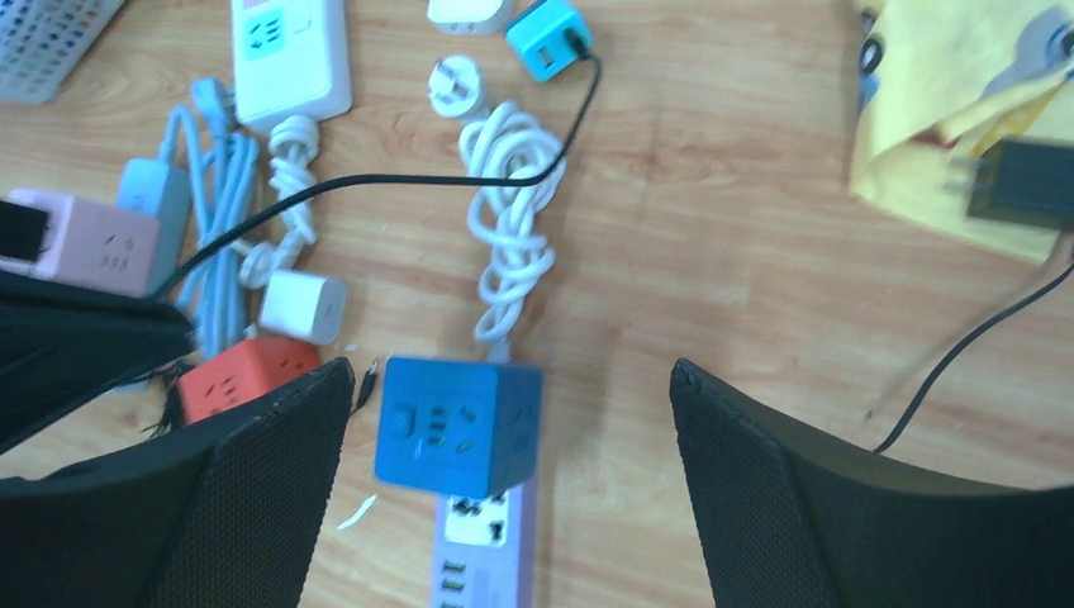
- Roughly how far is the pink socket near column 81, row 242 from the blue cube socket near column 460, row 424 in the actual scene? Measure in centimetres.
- 29 centimetres.
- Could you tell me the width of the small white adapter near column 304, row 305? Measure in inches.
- 2 inches.
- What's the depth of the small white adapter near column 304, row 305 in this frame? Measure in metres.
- 0.35 metres.
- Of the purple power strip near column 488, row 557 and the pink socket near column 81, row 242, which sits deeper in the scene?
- The pink socket.
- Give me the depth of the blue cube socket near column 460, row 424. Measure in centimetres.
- 24 centimetres.
